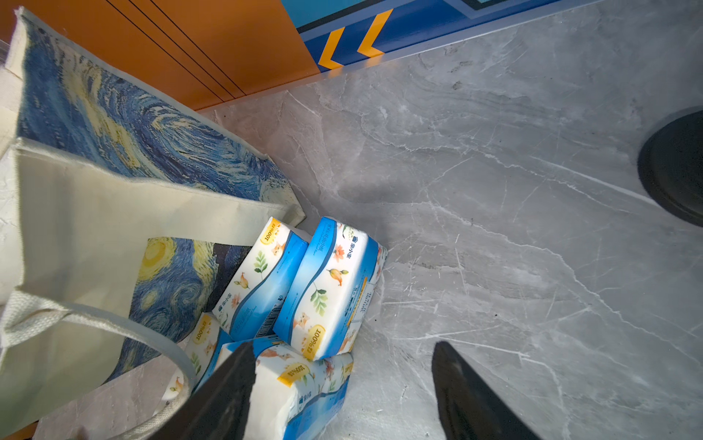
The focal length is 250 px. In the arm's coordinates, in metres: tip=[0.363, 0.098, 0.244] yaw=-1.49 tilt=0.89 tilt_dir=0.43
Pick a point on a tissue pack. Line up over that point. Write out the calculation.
Tissue pack: at (330, 292)
Spot straight below the gripper: (419, 327)
Gap right in the picture ≈ -0.076 m
Gap up in the picture ≈ 0.033 m
Picture right, in the arm's axes = (cos(yaw), sin(yaw)) = (cos(-1.49), sin(-1.49)) = (0.081, -0.997)
Picture up, in the arm's axes = (-sin(yaw), cos(yaw)) = (0.997, 0.081)
Move = gap right · picture right + gap up · picture up = -0.076 · (0.081, -0.997) + 0.033 · (0.997, 0.081) = (0.027, 0.078) m
Goal = tip + move = (0.363, 0.098) + (0.027, 0.078) = (0.390, 0.176) m
Length of the move = √(0.027² + 0.078²) = 0.083 m
Lined up already (within 0.02 m)? 0.083 ≥ 0.02, so no
